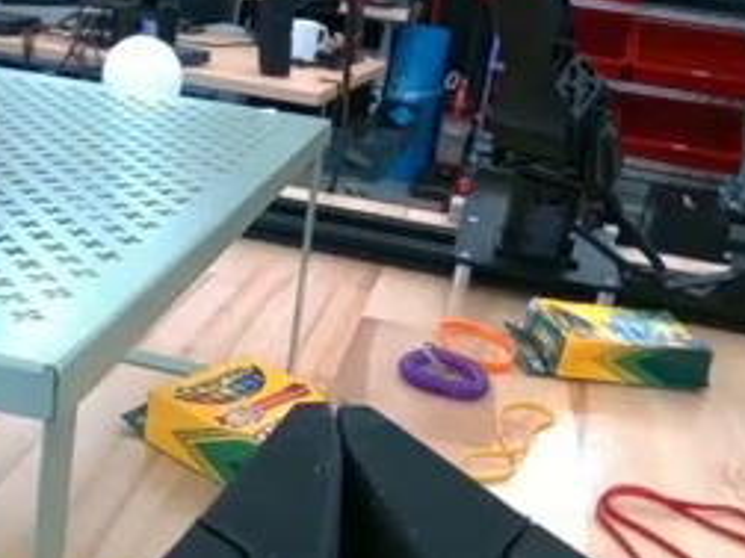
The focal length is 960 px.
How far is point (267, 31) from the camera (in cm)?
206.5
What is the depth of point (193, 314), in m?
0.619
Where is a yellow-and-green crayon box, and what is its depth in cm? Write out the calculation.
Location: (607, 343)
Endpoints: (531, 335), (710, 357)
Span in pixels = √((710 − 531)² + (357 − 335)²) = 180 px
True span ≈ 10.8 cm
Depth = focal length × true span / span in pixels = 960 × 10.8 / 180 = 57.6 cm
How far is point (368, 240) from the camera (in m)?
0.764
